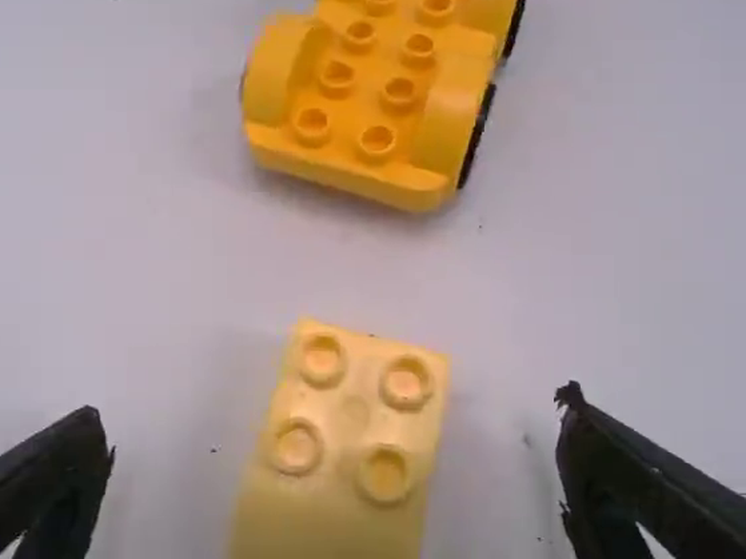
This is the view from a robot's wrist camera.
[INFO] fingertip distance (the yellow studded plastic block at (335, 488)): 1.3 cm
